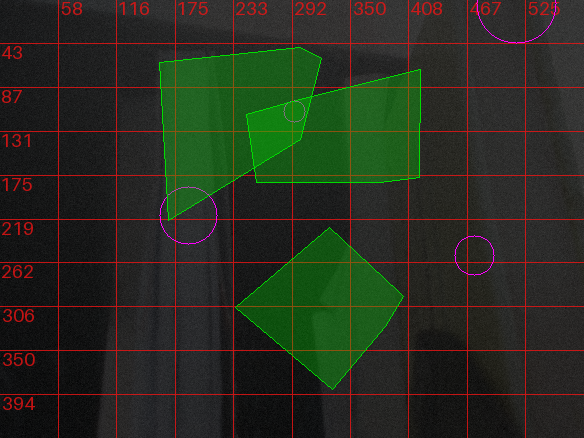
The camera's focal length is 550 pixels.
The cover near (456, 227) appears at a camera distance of 4.4 inches.
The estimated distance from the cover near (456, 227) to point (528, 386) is 1.4 inches.
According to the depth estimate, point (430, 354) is 3.8 inches from the camera.
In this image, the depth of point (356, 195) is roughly 6.8 inches.
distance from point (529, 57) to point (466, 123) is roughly 0.6 inches
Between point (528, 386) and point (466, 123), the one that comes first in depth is point (528, 386).
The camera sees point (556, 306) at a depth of 3.5 inches.
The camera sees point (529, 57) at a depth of 4.0 inches.
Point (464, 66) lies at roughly 4.2 inches from the camera.
